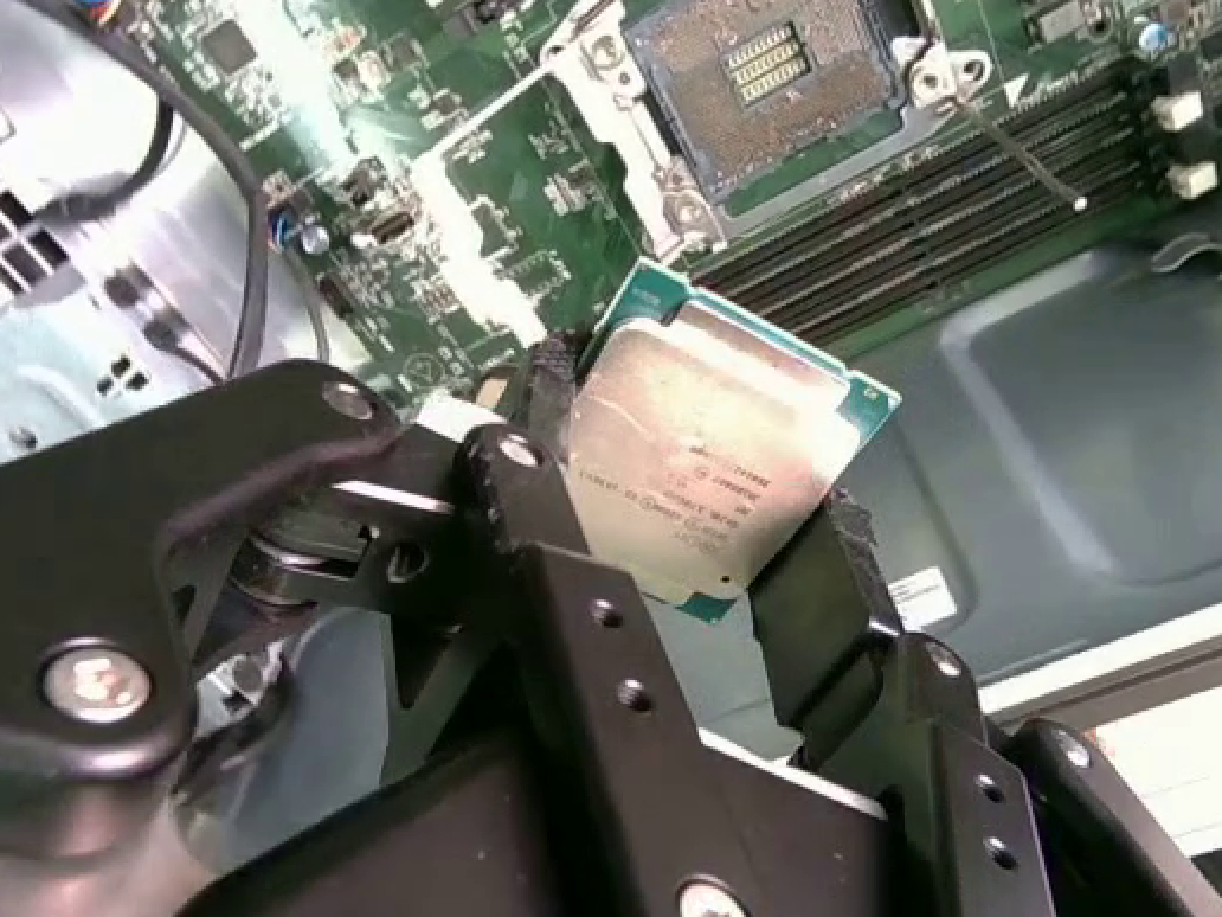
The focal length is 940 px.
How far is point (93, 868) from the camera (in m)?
0.061
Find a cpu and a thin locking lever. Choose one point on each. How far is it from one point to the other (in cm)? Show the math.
Cpu: pixel (709, 456), depth ≈ 14.6 cm
Thin locking lever: pixel (1031, 155), depth ≈ 25.5 cm
Difference in the image plane ≈ 13.3 cm
Depth difference = 25.5 - 14.6 = 10.9 cm
Straight-line distance = √(difference in the image plane² + depth difference²) = √(13.3² + 10.9²) = 17.2 cm
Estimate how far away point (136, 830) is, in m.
0.064
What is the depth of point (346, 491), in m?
0.103
